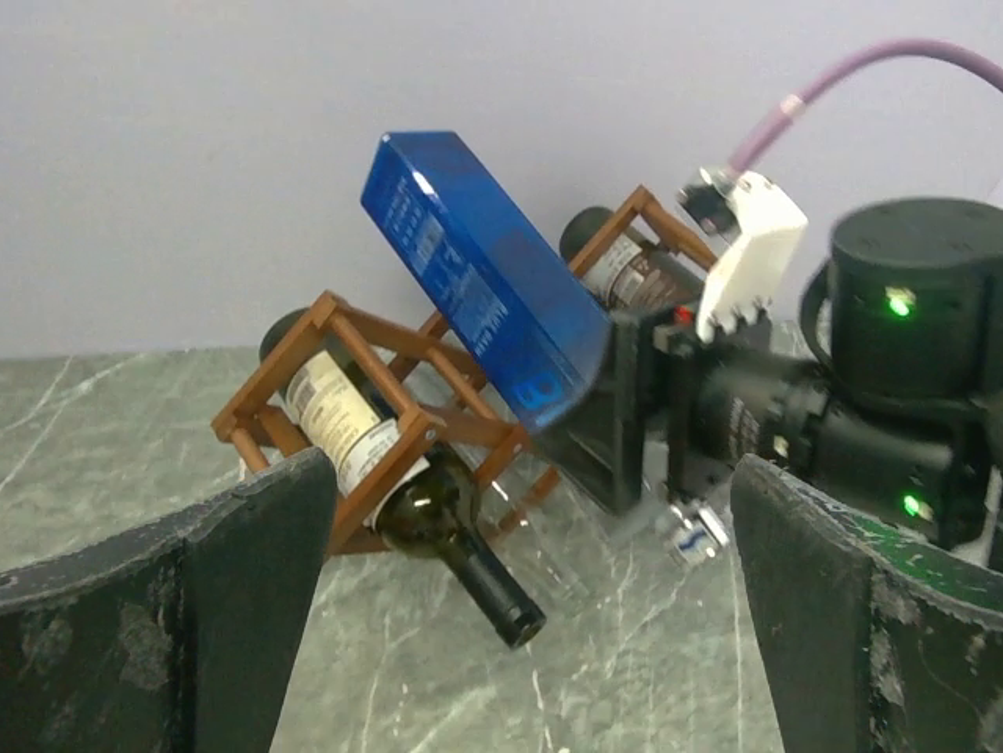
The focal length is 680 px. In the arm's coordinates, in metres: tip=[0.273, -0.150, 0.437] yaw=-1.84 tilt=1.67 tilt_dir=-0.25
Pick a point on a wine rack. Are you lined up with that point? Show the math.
Wine rack: at (254, 427)
Where the gripper would land if lowered straight down: below the picture
Error right in the picture ≈ -0.153 m
Error up in the picture ≈ 0.209 m
Picture right, in the arm's axes = (cos(yaw), sin(yaw)) = (cos(-1.84), sin(-1.84)) = (-0.266, -0.964)
Picture up, in the arm's axes = (-sin(yaw), cos(yaw)) = (0.964, -0.266)
Move = error right × picture right + error up × picture up = -0.153 × (-0.266, -0.964) + 0.209 × (0.964, -0.266) = (0.242, 0.092) m
Goal = tip + move = (0.273, -0.150) + (0.242, 0.092) = (0.515, -0.058) m
Distance to move = √(0.242² + 0.092²) = 0.259 m
Lined up (within 0.02 m)? 0.259 ≥ 0.02, so no
